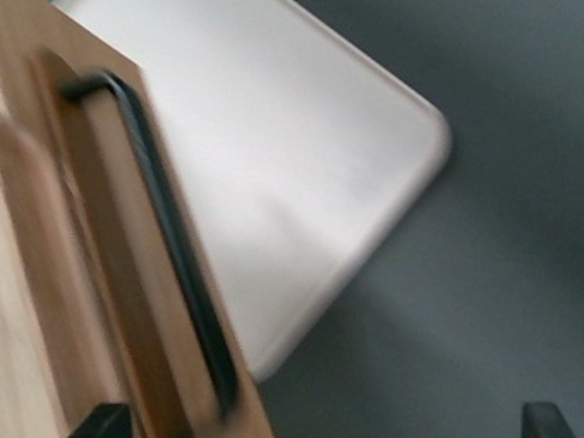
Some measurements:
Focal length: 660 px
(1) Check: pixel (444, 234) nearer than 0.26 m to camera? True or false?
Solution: false
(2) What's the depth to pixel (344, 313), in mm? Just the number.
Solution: 519
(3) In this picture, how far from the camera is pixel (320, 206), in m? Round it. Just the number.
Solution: 0.54
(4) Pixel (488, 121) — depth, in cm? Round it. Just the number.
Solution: 50
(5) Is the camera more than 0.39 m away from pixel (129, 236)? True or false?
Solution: false
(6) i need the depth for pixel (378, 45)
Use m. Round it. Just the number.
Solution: 0.54
